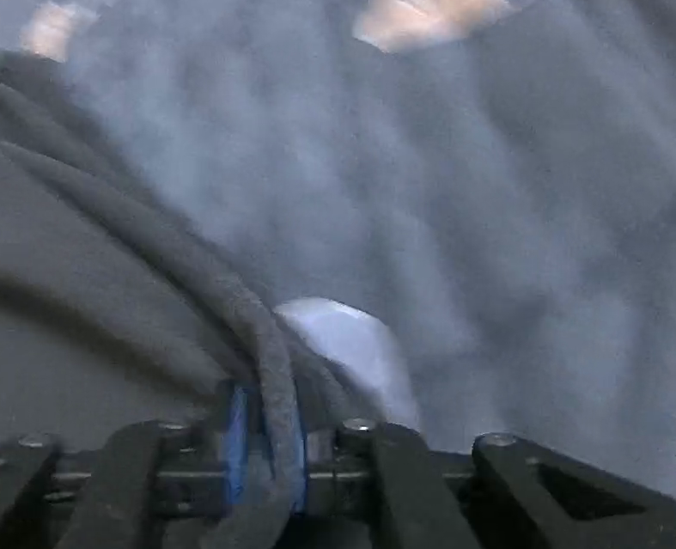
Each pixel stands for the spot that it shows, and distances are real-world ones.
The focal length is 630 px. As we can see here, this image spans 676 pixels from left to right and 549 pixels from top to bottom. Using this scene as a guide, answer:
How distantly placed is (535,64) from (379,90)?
0.170 ft

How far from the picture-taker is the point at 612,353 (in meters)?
0.12

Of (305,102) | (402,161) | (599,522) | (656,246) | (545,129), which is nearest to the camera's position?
(599,522)

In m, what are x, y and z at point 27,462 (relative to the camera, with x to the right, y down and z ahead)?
(-0.039, 0.025, 0.073)

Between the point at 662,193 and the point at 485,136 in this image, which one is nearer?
the point at 662,193

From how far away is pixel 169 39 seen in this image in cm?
28.5

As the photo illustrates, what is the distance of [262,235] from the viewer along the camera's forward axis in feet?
0.66

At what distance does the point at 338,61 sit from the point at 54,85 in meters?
0.23

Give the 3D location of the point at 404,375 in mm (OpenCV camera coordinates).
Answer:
(17, 25, 158)

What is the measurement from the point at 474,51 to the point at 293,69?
74mm

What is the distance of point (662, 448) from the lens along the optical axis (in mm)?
111

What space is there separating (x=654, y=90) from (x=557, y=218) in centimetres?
3.9

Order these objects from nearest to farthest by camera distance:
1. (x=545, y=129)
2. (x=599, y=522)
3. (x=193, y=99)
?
1. (x=599, y=522)
2. (x=545, y=129)
3. (x=193, y=99)

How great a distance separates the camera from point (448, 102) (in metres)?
0.17

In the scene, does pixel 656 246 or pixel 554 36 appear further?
pixel 554 36

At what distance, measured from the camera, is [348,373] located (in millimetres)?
168

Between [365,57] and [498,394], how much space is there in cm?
11.6

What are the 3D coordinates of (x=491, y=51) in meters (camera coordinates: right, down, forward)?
(0.044, -0.061, 0.168)

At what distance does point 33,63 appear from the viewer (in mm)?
380

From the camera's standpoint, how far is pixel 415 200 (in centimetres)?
17.1

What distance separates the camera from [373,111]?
0.625 feet

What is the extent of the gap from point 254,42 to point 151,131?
0.06 meters

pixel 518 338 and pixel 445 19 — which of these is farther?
pixel 445 19
